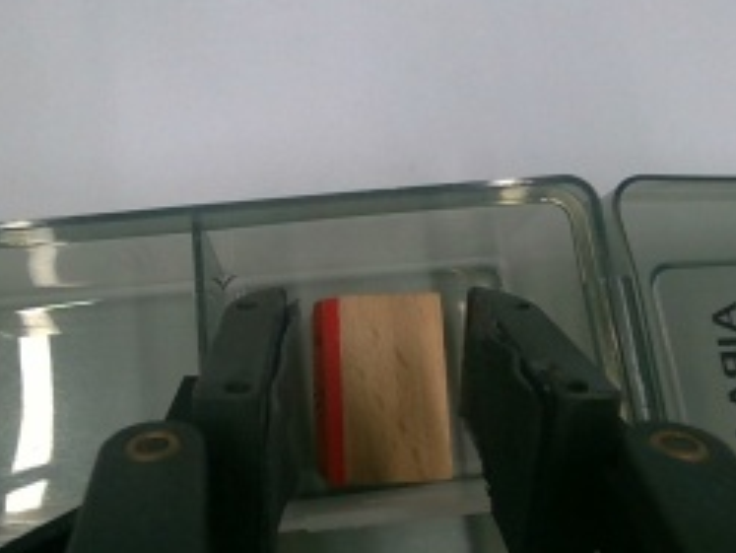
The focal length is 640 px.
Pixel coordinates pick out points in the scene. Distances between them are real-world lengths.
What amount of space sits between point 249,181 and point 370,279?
0.119 feet

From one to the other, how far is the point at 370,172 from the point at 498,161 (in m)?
0.030

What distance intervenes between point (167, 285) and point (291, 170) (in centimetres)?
3.8

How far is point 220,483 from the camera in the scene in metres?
0.062

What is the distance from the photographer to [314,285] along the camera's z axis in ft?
0.436

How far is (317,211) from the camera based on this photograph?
0.103 meters

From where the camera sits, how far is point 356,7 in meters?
0.159

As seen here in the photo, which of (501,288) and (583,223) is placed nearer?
(583,223)

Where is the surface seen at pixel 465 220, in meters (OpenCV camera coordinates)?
(0.017, -0.010, 0.114)

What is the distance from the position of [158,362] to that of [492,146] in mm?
91

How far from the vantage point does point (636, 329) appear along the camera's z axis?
106 millimetres

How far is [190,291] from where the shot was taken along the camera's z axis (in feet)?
0.443

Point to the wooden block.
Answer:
(385,385)

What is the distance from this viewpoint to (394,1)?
0.161m

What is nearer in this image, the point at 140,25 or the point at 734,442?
the point at 734,442

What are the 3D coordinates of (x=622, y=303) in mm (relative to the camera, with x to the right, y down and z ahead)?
(41, 4, 107)

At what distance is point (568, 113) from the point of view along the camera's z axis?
0.159 meters

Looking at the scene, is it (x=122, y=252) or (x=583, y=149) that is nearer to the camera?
(x=122, y=252)
